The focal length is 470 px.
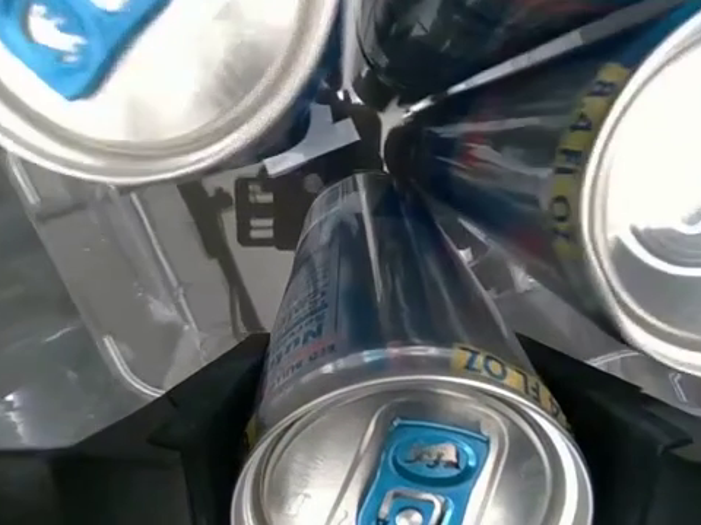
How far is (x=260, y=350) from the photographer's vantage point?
0.090m

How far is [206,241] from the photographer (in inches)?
8.09

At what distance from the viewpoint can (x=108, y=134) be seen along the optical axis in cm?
6.2

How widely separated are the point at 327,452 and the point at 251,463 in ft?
0.038

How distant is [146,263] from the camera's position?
0.207 m

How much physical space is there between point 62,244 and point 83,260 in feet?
0.037

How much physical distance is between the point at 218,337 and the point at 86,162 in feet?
0.537

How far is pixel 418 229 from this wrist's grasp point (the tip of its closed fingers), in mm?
28

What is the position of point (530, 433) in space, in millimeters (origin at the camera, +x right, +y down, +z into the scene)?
(27, 26, 72)

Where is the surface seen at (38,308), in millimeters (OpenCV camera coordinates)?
(-126, 18, 186)

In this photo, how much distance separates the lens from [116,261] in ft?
0.678

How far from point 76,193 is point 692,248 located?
0.213 m

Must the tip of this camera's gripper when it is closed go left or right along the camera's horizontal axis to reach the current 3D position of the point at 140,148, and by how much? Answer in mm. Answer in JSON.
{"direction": "left", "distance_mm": 36}

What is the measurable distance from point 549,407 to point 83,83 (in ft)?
0.258

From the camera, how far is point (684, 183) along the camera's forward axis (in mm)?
67

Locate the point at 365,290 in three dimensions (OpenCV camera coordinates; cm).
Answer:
(0.3, 0.5, 8.7)

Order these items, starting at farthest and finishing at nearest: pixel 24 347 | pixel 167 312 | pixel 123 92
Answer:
pixel 167 312 → pixel 24 347 → pixel 123 92

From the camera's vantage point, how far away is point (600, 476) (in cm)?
6.8

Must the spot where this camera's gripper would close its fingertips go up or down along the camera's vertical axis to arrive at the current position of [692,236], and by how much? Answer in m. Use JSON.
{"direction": "up", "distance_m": 0.023}

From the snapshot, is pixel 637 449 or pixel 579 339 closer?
pixel 637 449

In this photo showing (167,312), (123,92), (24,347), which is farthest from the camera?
(167,312)

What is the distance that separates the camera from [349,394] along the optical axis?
0.069 meters

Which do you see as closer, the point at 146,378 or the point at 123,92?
the point at 123,92

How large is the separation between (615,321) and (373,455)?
0.139ft

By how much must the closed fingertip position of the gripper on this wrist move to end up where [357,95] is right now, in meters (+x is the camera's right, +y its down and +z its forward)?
(-0.006, -0.083, 0.072)

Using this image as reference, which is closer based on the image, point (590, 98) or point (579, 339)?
point (590, 98)

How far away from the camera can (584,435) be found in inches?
2.81
